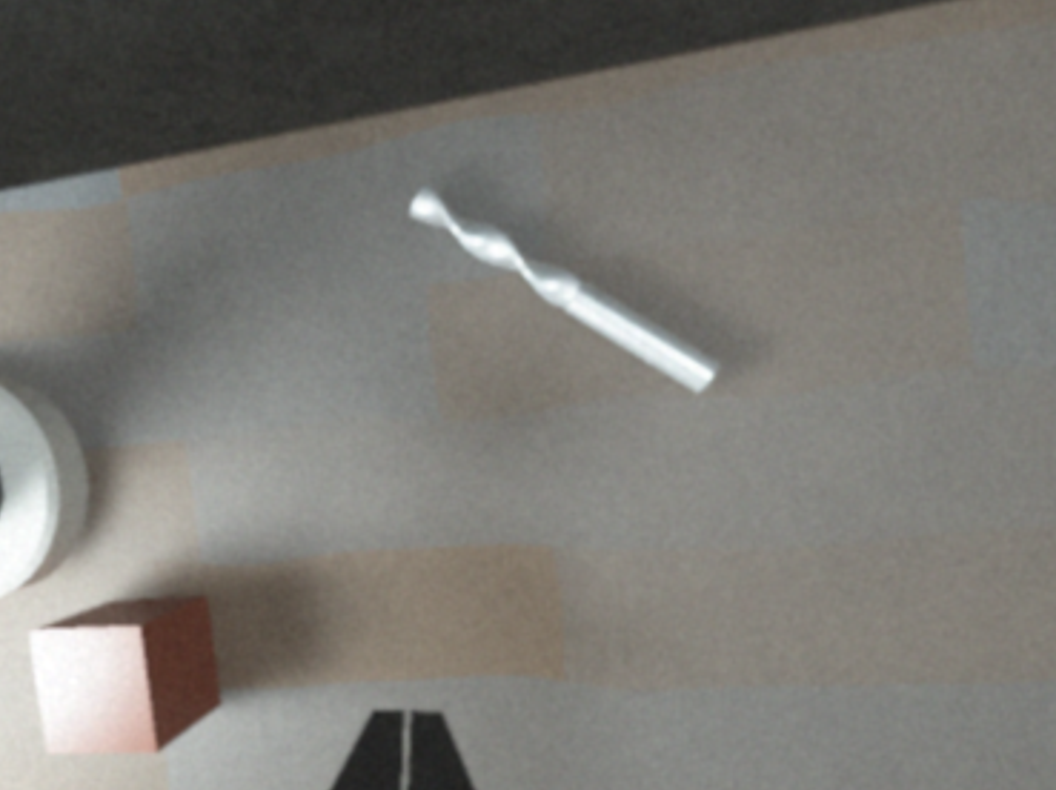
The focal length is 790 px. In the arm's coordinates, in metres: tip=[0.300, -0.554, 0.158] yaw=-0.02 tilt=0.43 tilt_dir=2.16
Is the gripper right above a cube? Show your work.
Cube: at (127, 674)
Going straight down, the gripper lands at: (521, 556)
Offset right in the image ~ -0.127 m
Offset up in the image ~ -0.042 m
Image right, in the arm's axes = (cos(yaw), sin(yaw)) = (cos(-0.02), sin(-0.02)) = (1.000, -0.020)
Image up, in the arm's axes = (-sin(yaw), cos(yaw)) = (0.020, 1.000)
Move = offset right * image right + offset up * image up = -0.127 * (1.000, -0.020) + (-0.042) * (0.020, 1.000) = (-0.128, -0.039) m
New position = tip + move = (0.300, -0.554) + (-0.128, -0.039) = (0.172, -0.593) m
Length of the move = sqrt((-0.128)**2 + (-0.039)**2) = 0.134 m
Lined up (within 0.02 m)? 0.134 >= 0.02, so no
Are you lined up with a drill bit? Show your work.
Drill bit: at (576, 296)
Going straight down, the gripper lands at: (521, 556)
Offset right in the image ~ 0.016 m
Offset up in the image ~ 0.087 m
Image right, in the arm's axes = (cos(yaw), sin(yaw)) = (cos(-0.02), sin(-0.02)) = (1.000, -0.020)
Image up, in the arm's axes = (-sin(yaw), cos(yaw)) = (0.020, 1.000)
Move = offset right * image right + offset up * image up = 0.016 * (1.000, -0.020) + 0.087 * (0.020, 1.000) = (0.018, 0.087) m
New position = tip + move = (0.300, -0.554) + (0.018, 0.087) = (0.318, -0.467) m
Length of the move = sqrt(0.018**2 + 0.087**2) = 0.089 m
Lined up (within 0.02 m)? 0.089 >= 0.02, so no
